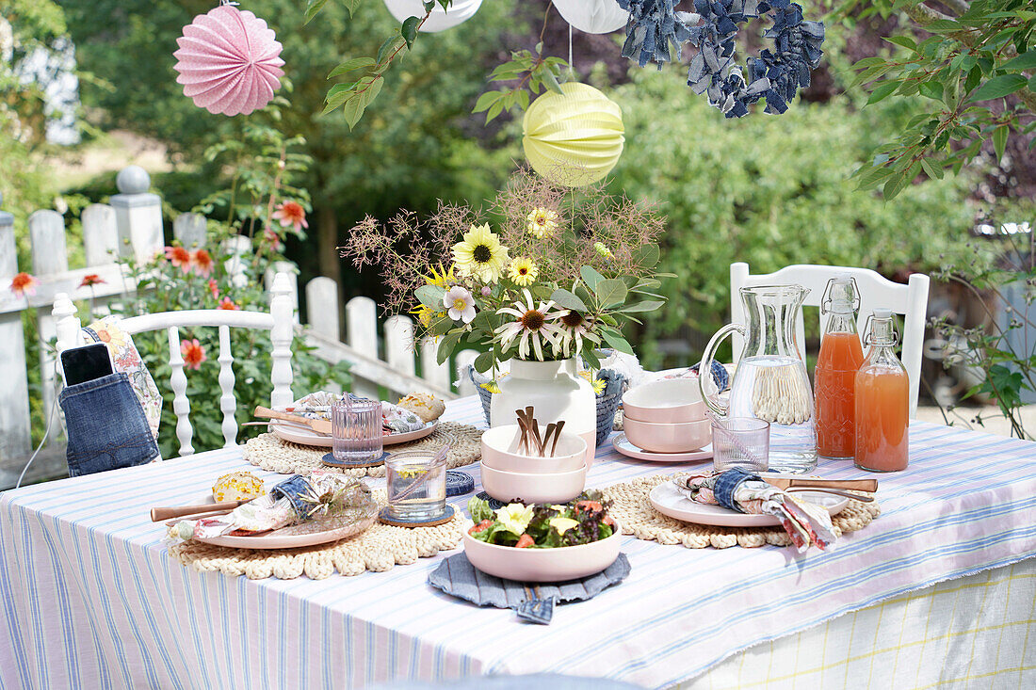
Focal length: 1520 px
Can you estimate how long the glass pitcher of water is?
approx. 1 ft
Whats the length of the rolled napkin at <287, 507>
approx. 1 ft
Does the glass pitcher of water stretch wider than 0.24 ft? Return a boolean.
true
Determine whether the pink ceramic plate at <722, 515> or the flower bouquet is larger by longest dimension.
the flower bouquet
